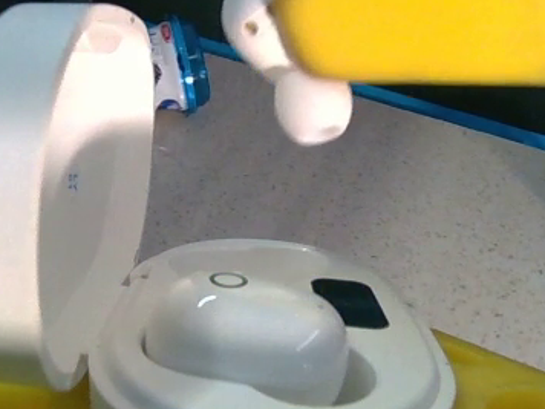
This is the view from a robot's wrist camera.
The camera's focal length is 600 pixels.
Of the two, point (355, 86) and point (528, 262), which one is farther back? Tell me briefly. It would be point (355, 86).
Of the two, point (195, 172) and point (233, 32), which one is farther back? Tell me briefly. It would be point (195, 172).
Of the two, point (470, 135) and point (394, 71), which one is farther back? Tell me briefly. It would be point (470, 135).
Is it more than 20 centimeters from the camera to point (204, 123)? yes
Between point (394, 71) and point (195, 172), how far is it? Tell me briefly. About 43.9 centimeters, straight-line.
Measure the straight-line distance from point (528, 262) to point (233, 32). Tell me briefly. roughly 44.6 centimeters
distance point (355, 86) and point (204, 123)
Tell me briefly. Around 24.8 centimeters.
